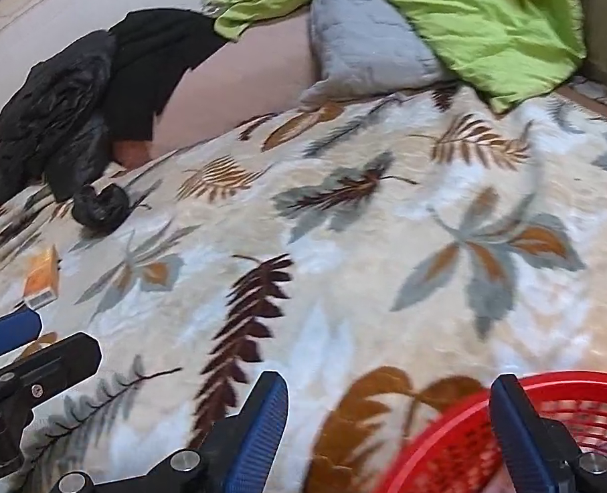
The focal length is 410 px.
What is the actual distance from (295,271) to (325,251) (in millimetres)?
32

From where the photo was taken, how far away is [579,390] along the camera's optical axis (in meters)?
0.18

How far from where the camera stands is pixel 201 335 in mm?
314

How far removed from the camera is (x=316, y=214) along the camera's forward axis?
15.99 inches

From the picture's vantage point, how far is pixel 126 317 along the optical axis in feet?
1.21

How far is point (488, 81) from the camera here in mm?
532

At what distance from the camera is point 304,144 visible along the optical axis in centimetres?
55.7

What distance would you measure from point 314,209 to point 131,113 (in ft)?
1.88

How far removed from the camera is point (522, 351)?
0.738 feet

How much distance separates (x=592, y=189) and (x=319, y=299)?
271 mm

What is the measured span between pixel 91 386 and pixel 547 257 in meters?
0.38

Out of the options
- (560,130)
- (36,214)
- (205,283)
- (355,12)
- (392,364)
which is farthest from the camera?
(36,214)

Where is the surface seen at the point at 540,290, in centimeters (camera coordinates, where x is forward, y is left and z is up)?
(24.7, -16.2, -2.9)

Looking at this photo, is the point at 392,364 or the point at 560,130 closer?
the point at 392,364

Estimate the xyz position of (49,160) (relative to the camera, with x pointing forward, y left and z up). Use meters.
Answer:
(0.741, 0.549, 0.186)

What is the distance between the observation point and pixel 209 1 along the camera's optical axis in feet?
2.52

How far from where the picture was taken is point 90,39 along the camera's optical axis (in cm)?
76.3

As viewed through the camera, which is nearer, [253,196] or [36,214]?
[253,196]

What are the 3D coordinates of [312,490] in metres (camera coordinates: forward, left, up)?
(0.210, 0.000, -0.142)

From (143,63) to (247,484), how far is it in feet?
2.93

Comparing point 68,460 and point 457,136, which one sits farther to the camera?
point 457,136

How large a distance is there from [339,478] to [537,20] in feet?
2.41

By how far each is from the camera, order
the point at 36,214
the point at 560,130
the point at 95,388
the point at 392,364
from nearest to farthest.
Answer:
the point at 392,364
the point at 95,388
the point at 560,130
the point at 36,214
